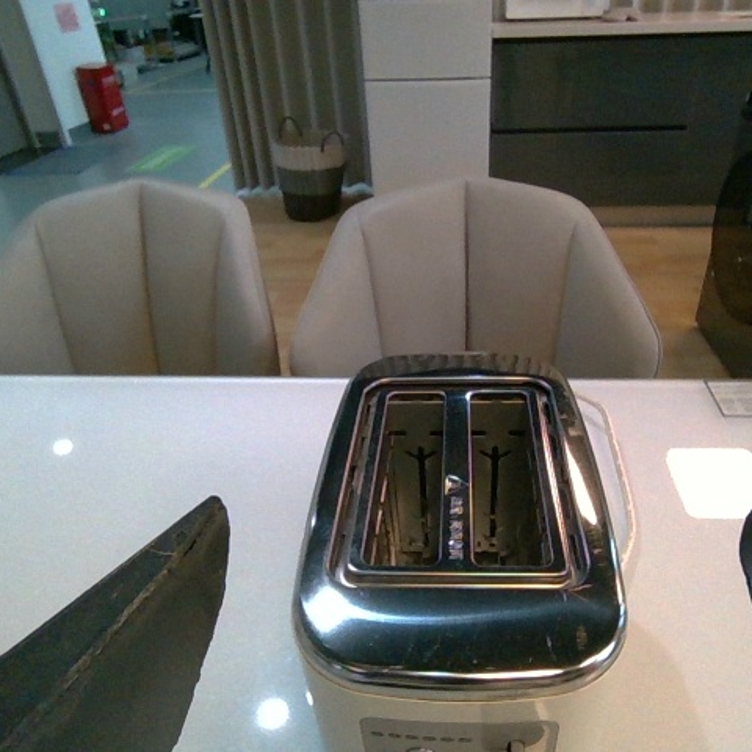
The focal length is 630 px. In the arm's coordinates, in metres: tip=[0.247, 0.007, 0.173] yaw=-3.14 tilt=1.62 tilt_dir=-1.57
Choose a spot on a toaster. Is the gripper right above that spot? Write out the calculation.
Toaster: at (458, 517)
Where the gripper would land: below the image
Offset right in the image ≈ -0.001 m
Offset up in the image ≈ 0.166 m
Image right, in the arm's axes = (cos(yaw), sin(yaw)) = (cos(-3.14), sin(-3.14)) = (-1.000, -0.002)
Image up, in the arm's axes = (-sin(yaw), cos(yaw)) = (0.002, -1.000)
Move = offset right × image right + offset up × image up = -0.001 × (-1.000, -0.002) + 0.166 × (0.002, -1.000) = (0.001, -0.166) m
Target = tip + move = (0.247, 0.007) + (0.001, -0.166) = (0.248, -0.159) m
Distance to move = √(0.001² + (-0.166)²) = 0.166 m
Lined up (within 0.02 m)? 0.166 ≥ 0.02, so no
